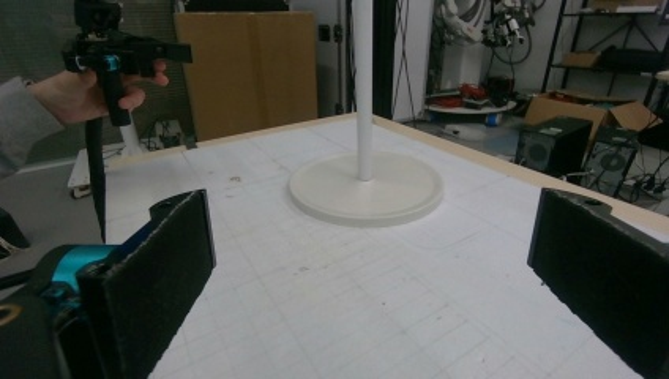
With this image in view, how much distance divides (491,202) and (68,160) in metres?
2.778

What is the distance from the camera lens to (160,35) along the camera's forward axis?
7.410 ft

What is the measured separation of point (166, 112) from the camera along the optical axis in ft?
8.120

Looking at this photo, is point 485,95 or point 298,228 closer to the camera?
point 298,228

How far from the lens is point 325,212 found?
0.394 meters

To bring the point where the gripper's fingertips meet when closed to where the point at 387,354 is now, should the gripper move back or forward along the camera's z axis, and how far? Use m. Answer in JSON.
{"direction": "forward", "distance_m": 0.125}

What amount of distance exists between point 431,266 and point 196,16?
72.64 inches

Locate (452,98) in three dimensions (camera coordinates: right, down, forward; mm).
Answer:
(1013, -777, 2949)

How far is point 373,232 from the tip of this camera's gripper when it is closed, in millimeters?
265

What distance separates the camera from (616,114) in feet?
6.777

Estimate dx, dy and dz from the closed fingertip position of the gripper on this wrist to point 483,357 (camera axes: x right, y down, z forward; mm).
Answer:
(93, 109, 121)

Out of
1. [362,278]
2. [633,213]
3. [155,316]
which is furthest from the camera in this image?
[633,213]

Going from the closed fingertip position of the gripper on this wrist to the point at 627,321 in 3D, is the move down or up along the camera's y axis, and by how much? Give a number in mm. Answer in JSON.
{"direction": "down", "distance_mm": 19}

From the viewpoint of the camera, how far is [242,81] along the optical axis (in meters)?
1.922

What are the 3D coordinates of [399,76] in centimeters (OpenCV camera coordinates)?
(47.3, -81.0, 247.2)

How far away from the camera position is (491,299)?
280 mm

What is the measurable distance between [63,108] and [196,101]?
1.524 meters

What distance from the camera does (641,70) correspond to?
7.635ft

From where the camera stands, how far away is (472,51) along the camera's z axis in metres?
2.919

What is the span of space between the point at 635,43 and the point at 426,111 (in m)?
1.565

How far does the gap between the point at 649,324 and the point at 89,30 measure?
548 mm

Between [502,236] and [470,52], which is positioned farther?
[470,52]

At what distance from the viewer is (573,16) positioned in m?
2.777

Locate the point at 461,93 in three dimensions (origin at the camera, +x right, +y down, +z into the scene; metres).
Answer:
(1.081, -0.808, 2.911)

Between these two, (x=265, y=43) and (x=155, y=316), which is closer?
(x=155, y=316)

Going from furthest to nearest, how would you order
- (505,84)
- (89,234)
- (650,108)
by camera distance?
(505,84), (650,108), (89,234)

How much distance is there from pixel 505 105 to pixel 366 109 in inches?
116.94
